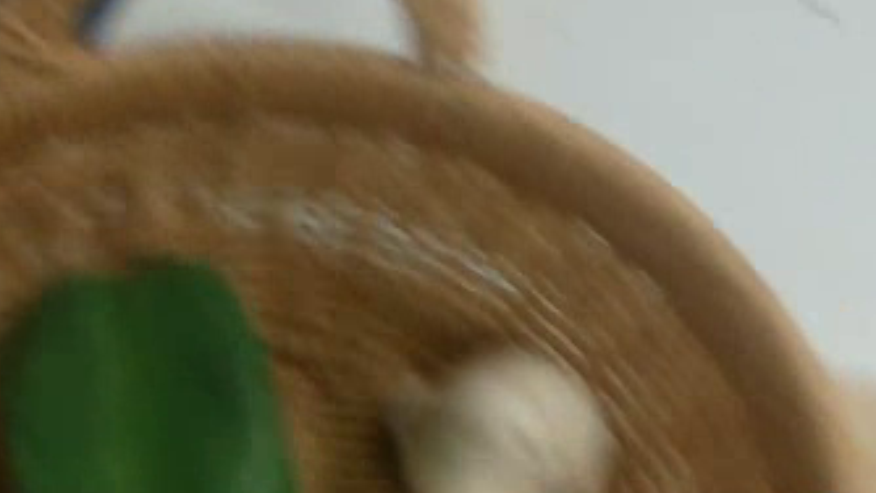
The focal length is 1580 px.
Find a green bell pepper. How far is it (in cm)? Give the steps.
Position in the image: (153, 468)
Edges: (16, 487), (282, 427)
Apparent span = √((282 - 16)² + (487 - 427)²) = 273 px
True span ≈ 5.7 cm
Distance from the camera = focal length × true span / apparent span = 1580 × 5.7 / 273 = 33.0 cm
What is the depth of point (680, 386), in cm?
36.9
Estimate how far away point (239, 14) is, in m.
0.441
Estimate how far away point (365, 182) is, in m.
0.380
